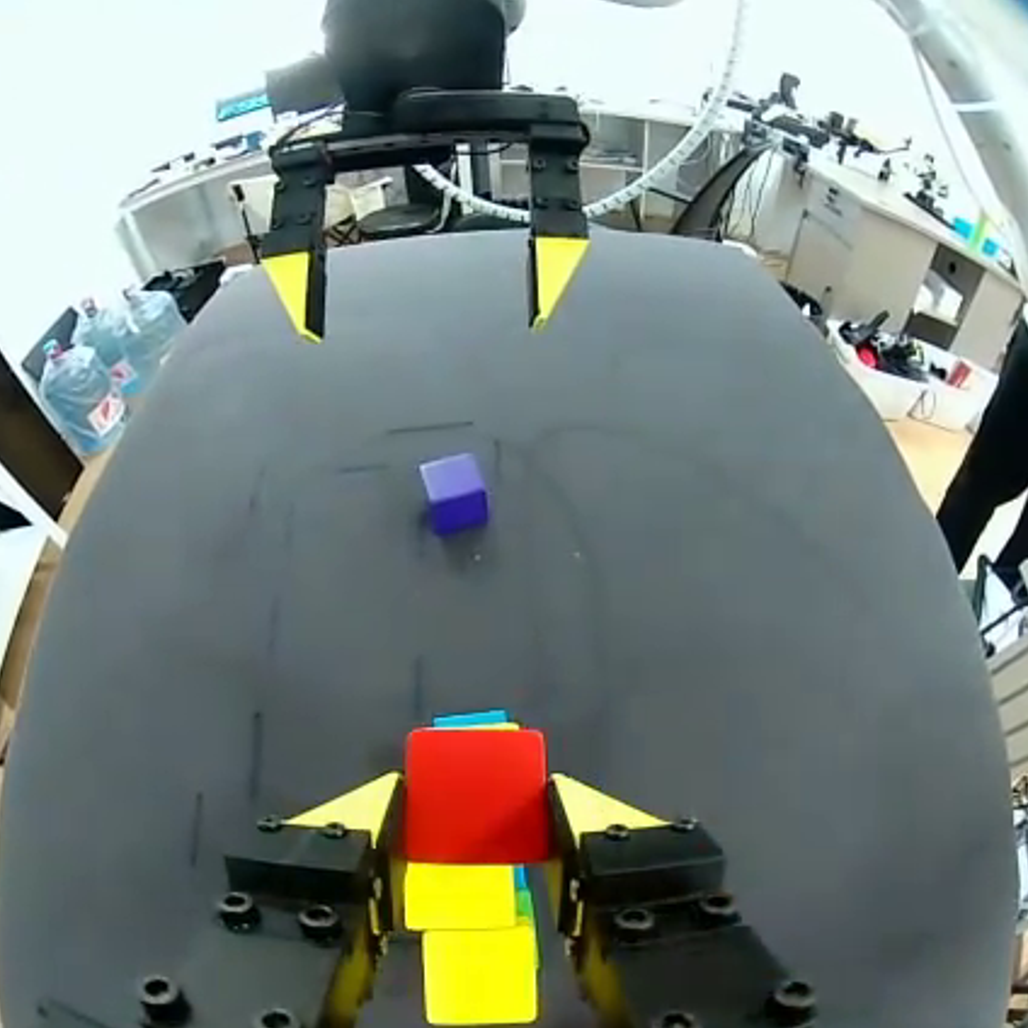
**What's the minimum gripper opening that fits around the purple cube at pixel column 454, row 481, in cm?**
3.1 cm

**Estimate how far from the lens the purple cube at pixel column 454, row 481 is. [cm]**
27.0 cm

**the depth at the yellow cube at pixel column 481, row 971, in cm?**
11.0 cm

